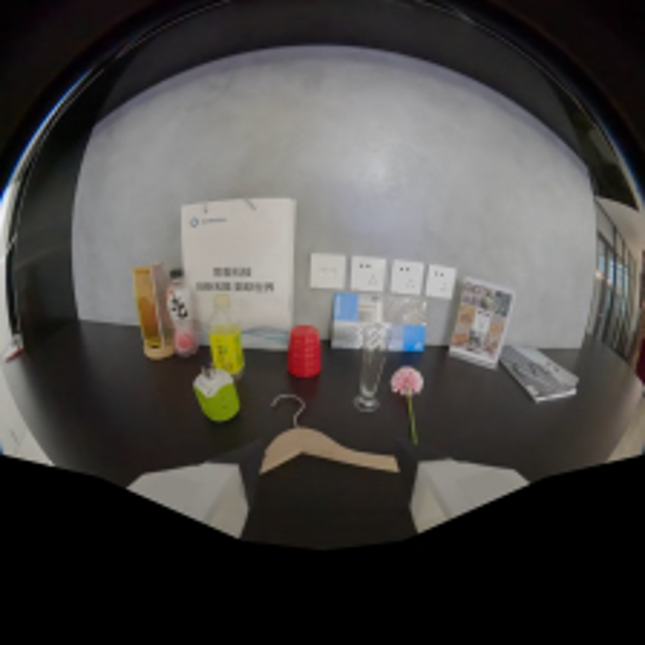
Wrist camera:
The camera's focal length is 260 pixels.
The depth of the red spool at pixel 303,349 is 48.6cm.
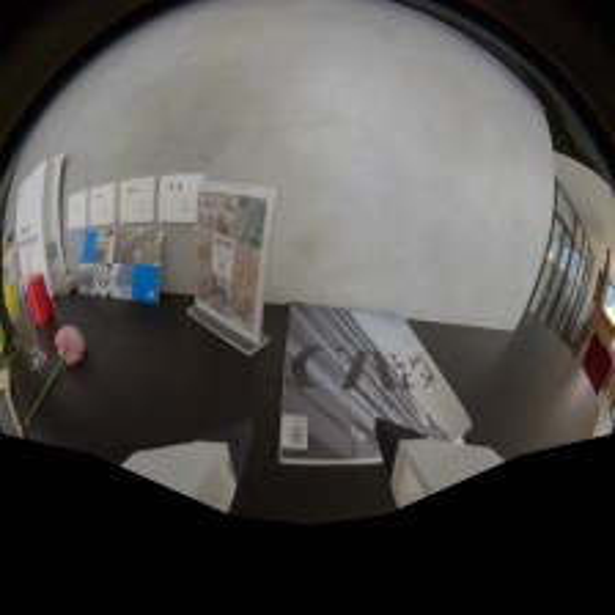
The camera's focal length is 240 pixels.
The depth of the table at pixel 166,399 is 22.6cm.
